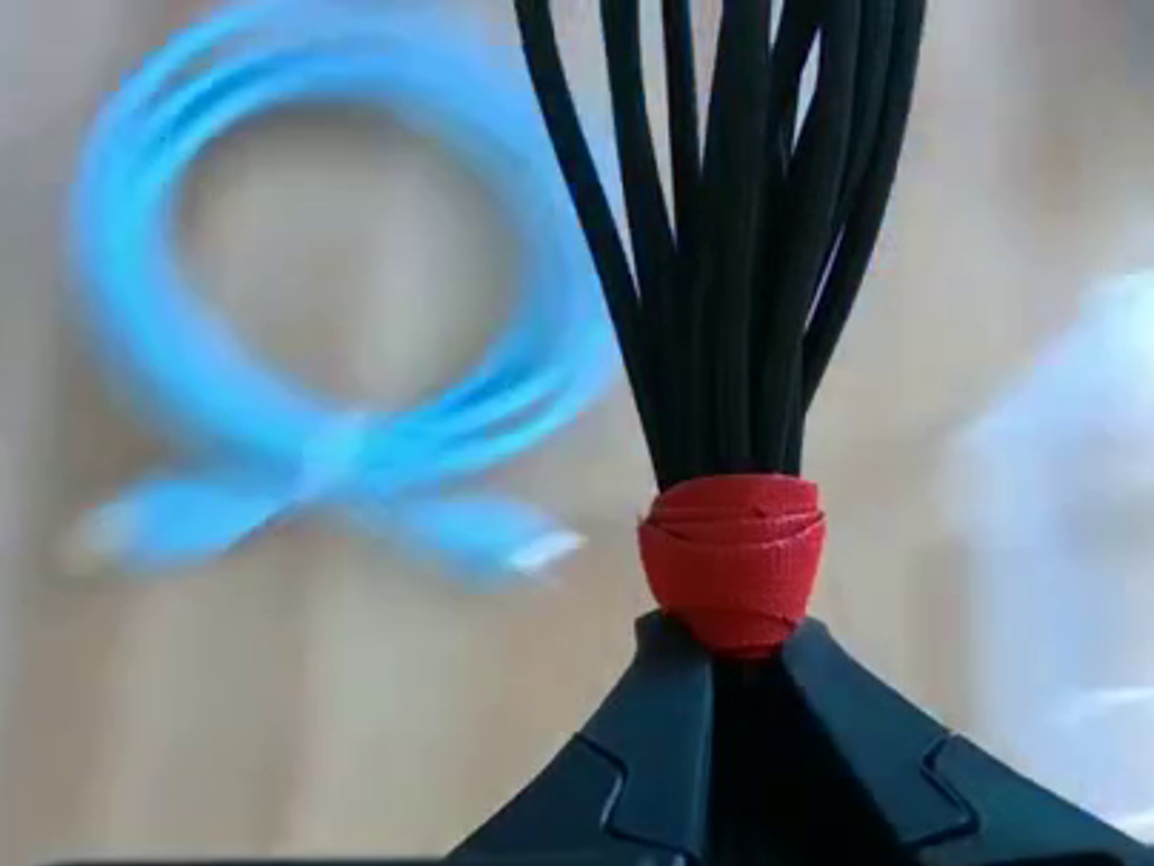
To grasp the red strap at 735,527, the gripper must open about 0.018 meters.
